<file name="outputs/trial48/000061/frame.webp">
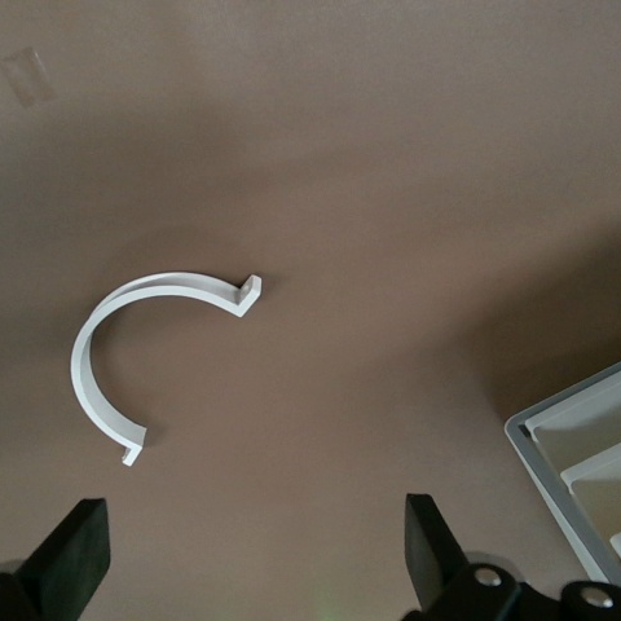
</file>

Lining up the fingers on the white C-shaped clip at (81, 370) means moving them 15.1 centimetres to the left and 0.1 centimetres up.
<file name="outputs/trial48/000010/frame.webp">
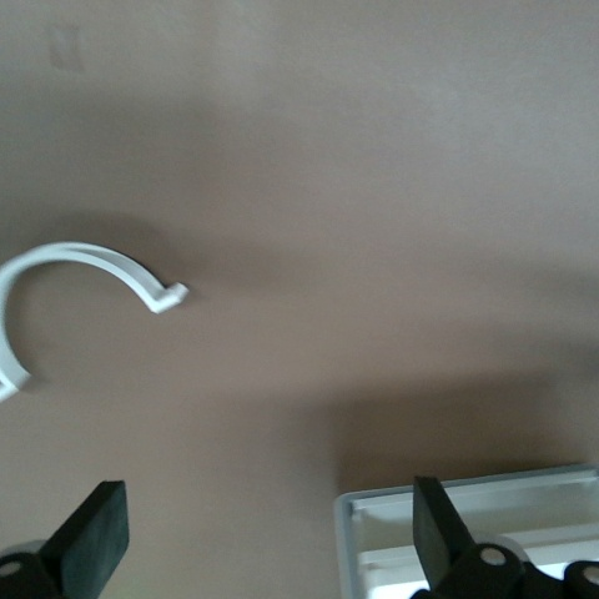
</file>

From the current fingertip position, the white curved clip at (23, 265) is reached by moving 21.5 centimetres to the left, 7.4 centimetres up and 22.7 centimetres forward.
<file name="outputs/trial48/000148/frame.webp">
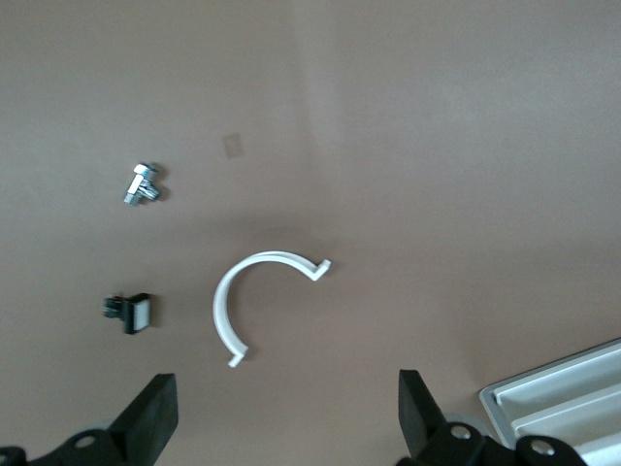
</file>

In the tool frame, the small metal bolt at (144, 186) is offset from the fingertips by 21.0 centimetres to the left, 10.0 centimetres up and 33.2 centimetres forward.
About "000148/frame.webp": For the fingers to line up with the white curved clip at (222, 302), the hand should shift 11.4 centimetres to the left.
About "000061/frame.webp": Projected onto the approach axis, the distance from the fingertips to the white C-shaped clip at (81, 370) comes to 22.0 centimetres.
